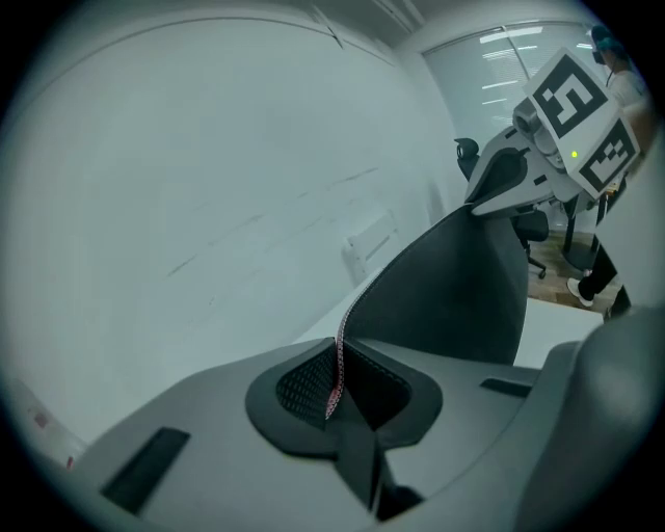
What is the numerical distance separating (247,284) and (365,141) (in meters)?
0.844

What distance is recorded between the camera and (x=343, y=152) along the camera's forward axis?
0.607 m

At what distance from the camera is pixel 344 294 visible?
0.684m

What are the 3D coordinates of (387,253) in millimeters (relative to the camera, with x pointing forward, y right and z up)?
(779, 270, 54)

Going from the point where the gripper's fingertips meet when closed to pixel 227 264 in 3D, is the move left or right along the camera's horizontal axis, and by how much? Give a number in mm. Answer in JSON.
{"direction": "left", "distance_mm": 317}

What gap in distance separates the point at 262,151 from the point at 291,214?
0.761ft

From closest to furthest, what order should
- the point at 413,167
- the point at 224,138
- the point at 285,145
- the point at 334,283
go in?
the point at 224,138 < the point at 285,145 < the point at 334,283 < the point at 413,167

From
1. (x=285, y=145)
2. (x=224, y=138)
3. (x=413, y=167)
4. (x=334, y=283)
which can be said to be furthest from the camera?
(x=413, y=167)

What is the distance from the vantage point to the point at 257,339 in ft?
1.524

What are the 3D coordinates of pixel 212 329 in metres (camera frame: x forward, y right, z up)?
(0.379, -0.364, -0.199)

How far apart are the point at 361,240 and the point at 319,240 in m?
0.180

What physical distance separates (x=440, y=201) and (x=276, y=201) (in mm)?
1676

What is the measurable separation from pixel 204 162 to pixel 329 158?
0.453 metres

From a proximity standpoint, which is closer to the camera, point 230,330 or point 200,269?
point 200,269

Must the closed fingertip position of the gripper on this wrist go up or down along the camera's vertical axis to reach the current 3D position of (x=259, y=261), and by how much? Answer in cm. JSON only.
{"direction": "up", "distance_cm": 6.0}

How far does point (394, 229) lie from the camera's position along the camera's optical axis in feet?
2.662

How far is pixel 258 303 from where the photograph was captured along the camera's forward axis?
464 millimetres

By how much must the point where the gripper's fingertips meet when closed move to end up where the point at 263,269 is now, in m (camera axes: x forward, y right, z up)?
(0.358, -0.231, 0.034)

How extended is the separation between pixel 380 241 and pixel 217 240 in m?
0.659

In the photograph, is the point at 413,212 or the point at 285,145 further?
the point at 413,212

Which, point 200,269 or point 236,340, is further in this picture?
point 236,340

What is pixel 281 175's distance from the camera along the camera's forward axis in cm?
46.4

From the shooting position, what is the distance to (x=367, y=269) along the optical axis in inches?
27.01

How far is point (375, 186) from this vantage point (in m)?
0.753

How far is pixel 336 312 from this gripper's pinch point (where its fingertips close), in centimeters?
31.3

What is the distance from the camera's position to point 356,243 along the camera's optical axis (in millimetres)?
637

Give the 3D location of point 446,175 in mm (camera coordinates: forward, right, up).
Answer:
(1486, 1331, 1055)
